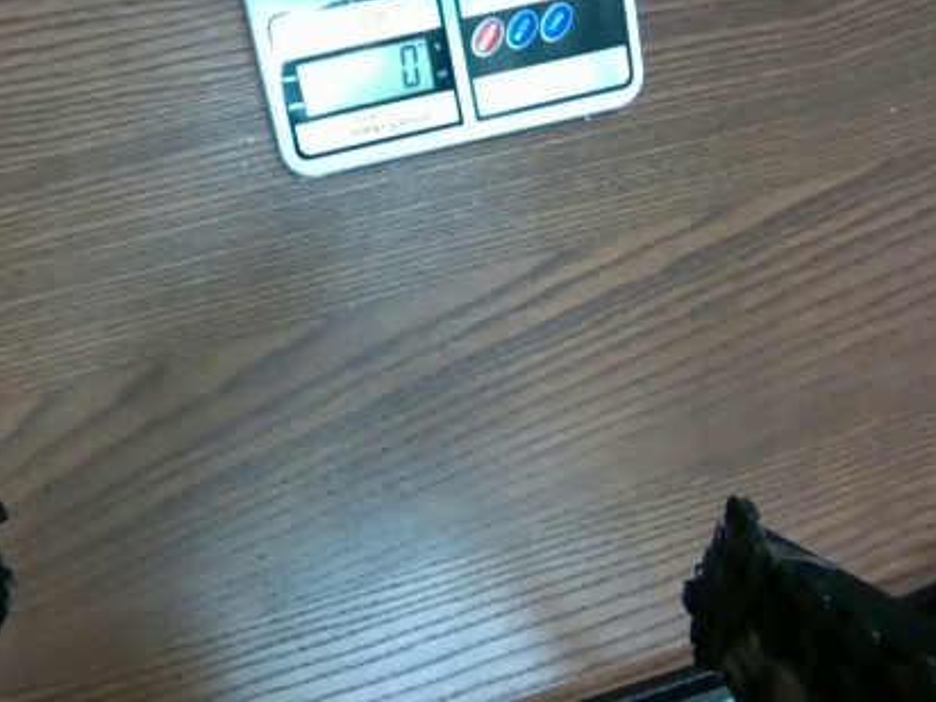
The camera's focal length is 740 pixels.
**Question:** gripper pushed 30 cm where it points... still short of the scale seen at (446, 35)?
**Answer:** no

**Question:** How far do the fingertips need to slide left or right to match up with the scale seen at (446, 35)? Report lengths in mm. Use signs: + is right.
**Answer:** 32

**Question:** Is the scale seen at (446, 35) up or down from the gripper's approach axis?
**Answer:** up

